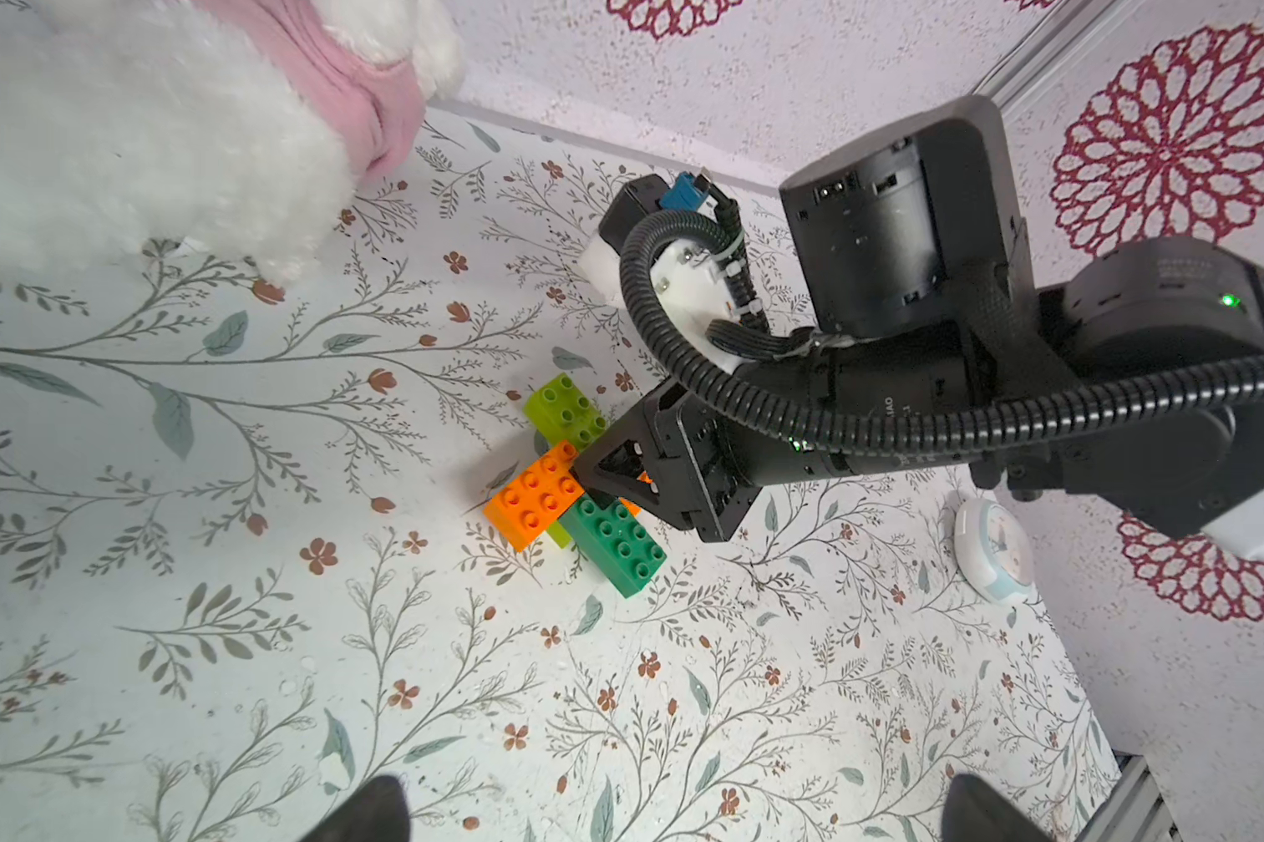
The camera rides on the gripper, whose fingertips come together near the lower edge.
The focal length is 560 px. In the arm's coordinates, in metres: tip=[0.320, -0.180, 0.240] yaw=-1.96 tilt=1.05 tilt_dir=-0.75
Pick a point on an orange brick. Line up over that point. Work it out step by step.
Orange brick: at (530, 502)
Where the gripper would land: (432, 798)
Error right in the image: about 0.020 m
Error up in the image: about 0.142 m
Image right, in the arm's axes = (cos(yaw), sin(yaw)) = (cos(-1.96), sin(-1.96)) = (-0.379, -0.925)
Image up, in the arm's axes = (-sin(yaw), cos(yaw)) = (0.925, -0.379)
Move = error right * image right + error up * image up = 0.020 * (-0.379, -0.925) + 0.142 * (0.925, -0.379) = (0.124, -0.072) m
Goal = tip + move = (0.320, -0.180) + (0.124, -0.072) = (0.444, -0.252) m
Distance to move = sqrt(0.124^2 + (-0.072)^2) = 0.143 m
Lined up before moving (within 0.02 m)? 0.143 >= 0.02, so no
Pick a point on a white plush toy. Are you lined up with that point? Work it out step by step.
White plush toy: at (201, 112)
Where the gripper would land: (432, 798)
Error right in the image: about -0.156 m
Error up in the image: about 0.240 m
Image right, in the arm's axes = (cos(yaw), sin(yaw)) = (cos(-1.96), sin(-1.96)) = (-0.379, -0.925)
Image up, in the arm's axes = (-sin(yaw), cos(yaw)) = (0.925, -0.379)
Move = error right * image right + error up * image up = -0.156 * (-0.379, -0.925) + 0.240 * (0.925, -0.379) = (0.281, 0.053) m
Goal = tip + move = (0.320, -0.180) + (0.281, 0.053) = (0.601, -0.127) m
Distance to move = sqrt(0.281^2 + 0.053^2) = 0.286 m
Lined up (within 0.02 m)? 0.286 >= 0.02, so no
